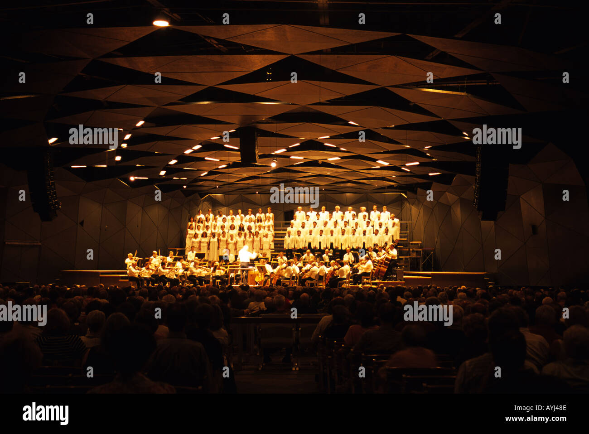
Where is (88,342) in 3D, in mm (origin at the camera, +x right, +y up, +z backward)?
(-2452, -1494, -5934)

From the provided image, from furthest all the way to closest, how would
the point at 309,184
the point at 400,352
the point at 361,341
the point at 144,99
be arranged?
the point at 309,184 → the point at 144,99 → the point at 361,341 → the point at 400,352

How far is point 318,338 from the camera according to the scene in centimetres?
728

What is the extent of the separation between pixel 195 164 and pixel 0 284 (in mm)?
15280

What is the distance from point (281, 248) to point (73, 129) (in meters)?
21.2

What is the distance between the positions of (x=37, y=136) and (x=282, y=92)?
9.13 m

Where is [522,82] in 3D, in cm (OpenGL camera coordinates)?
(614, 363, -1345)

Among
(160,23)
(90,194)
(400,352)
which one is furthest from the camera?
(90,194)

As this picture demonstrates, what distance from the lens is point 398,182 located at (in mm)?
35000

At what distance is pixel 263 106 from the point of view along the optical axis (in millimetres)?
17422

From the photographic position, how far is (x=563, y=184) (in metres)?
19.9

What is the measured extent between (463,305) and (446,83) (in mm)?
8764

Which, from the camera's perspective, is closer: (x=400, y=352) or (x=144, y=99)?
(x=400, y=352)

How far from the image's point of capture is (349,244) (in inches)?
1222

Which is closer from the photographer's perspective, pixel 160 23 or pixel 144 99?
pixel 160 23

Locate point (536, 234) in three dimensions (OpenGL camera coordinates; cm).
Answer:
(1067, -79, -2200)

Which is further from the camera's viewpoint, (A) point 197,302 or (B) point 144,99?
(B) point 144,99

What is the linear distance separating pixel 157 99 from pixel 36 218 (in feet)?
46.6

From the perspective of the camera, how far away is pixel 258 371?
30.6 feet

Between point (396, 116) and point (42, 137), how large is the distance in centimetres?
1272

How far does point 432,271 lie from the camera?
3516cm

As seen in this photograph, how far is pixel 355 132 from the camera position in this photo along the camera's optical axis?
21.9 meters

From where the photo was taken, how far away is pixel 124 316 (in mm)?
4379
